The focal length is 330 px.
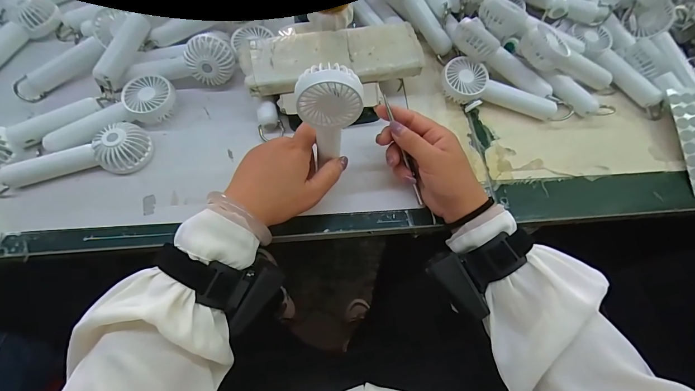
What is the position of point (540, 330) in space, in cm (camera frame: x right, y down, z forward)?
(16.8, 11.7, 28.9)

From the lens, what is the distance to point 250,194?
294mm

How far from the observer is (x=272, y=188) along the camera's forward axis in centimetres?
30.0

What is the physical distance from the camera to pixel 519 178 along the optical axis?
39.7 cm

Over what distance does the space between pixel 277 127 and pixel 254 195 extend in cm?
14.1

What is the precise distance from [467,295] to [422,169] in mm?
130

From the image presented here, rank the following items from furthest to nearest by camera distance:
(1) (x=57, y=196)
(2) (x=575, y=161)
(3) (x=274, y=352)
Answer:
(3) (x=274, y=352) → (2) (x=575, y=161) → (1) (x=57, y=196)

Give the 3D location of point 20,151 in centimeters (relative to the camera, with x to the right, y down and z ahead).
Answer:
(-37.3, -5.1, 37.9)

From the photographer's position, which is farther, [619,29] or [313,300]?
[313,300]

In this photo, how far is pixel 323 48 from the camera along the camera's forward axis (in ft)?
1.331

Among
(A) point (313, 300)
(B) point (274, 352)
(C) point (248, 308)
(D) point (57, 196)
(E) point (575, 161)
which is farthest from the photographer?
(A) point (313, 300)

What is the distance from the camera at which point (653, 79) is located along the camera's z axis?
1.430 feet

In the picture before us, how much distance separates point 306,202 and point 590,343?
0.267 meters

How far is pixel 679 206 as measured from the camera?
392mm

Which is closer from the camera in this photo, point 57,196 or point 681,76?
point 57,196

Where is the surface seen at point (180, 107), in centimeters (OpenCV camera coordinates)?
(-21.0, -11.1, 41.8)

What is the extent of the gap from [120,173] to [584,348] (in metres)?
0.485

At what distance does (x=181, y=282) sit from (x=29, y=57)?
0.435 metres

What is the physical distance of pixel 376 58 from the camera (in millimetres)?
399

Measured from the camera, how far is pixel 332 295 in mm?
1029

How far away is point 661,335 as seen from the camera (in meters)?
0.494

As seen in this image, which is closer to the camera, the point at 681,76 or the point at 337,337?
the point at 681,76

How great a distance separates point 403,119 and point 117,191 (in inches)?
12.96
